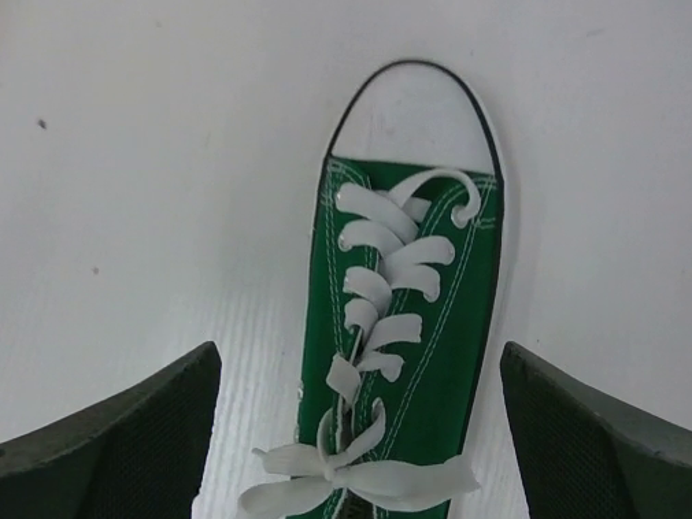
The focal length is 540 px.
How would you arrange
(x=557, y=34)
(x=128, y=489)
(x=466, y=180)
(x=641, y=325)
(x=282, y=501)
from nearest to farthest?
(x=128, y=489)
(x=282, y=501)
(x=466, y=180)
(x=641, y=325)
(x=557, y=34)

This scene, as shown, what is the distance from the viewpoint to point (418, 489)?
0.171 metres

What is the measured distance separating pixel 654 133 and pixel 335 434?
0.212 metres

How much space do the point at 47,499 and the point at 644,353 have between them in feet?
0.810

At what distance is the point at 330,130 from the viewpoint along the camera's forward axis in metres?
0.275

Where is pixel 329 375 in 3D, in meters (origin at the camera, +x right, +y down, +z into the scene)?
(-0.006, 0.040, 0.182)

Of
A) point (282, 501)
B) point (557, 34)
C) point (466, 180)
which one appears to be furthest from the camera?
point (557, 34)

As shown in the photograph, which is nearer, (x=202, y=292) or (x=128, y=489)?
(x=128, y=489)

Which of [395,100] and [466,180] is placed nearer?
[466,180]

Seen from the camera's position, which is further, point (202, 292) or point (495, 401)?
point (202, 292)

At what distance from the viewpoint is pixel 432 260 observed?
0.208 meters

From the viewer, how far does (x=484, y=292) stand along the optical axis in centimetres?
22.2

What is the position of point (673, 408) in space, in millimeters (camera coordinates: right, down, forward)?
(149, 68, 235)

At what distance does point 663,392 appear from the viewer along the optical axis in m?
0.237

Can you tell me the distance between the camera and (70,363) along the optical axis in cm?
26.8

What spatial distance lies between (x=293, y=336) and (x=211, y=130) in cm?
11.5

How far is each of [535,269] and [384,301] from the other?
9.5cm

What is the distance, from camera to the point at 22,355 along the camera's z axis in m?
0.272

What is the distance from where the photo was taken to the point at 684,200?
0.822 feet

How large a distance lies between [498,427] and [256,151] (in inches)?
7.07

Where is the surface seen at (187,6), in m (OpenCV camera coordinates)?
(-0.086, -0.137, 0.296)

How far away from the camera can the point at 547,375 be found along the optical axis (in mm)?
114

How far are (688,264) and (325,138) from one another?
0.186 meters
